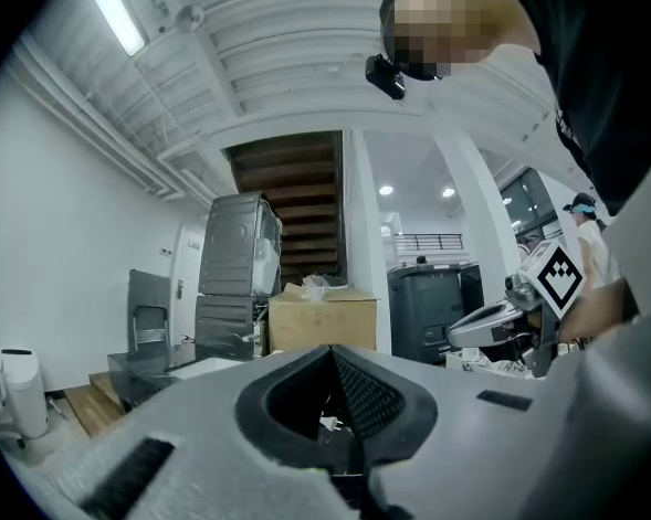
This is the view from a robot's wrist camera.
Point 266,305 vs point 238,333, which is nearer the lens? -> point 238,333
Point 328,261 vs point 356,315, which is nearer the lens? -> point 356,315
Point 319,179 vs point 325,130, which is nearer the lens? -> point 325,130
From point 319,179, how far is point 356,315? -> 177 centimetres
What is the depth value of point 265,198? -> 138 centimetres
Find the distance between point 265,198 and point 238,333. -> 112 centimetres
